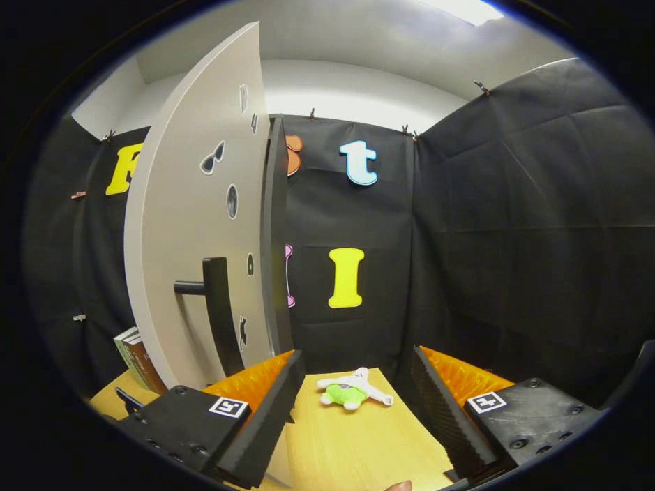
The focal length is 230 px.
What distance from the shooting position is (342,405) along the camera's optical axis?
0.548m

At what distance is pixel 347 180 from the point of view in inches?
39.65

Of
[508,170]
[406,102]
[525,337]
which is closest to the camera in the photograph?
[525,337]

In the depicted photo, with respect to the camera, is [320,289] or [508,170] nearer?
[508,170]

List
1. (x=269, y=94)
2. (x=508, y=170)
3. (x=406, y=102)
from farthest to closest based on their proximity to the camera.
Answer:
(x=406, y=102) > (x=269, y=94) > (x=508, y=170)

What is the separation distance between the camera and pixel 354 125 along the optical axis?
1.029m

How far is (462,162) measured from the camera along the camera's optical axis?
2.315 ft

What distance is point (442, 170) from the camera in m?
0.844

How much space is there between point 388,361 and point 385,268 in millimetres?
634

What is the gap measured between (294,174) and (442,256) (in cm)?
75.7

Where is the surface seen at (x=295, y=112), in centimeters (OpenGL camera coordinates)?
(-18.4, 76.2, -93.8)

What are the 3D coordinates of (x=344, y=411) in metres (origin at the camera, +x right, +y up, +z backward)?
(0.035, -0.593, -0.514)

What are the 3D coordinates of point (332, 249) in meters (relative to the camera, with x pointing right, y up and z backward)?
(0.021, -0.019, -0.988)

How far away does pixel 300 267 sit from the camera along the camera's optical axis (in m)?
0.939

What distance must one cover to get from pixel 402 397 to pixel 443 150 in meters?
1.531

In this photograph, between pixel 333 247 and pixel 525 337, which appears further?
pixel 333 247

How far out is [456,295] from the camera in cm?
73.9

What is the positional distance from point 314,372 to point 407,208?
1074 millimetres

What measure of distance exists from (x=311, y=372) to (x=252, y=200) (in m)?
0.992

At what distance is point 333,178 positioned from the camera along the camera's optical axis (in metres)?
0.988

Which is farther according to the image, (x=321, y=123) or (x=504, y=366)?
(x=321, y=123)

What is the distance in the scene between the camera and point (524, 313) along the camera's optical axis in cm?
41.8

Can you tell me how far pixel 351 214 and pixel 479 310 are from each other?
0.713 m
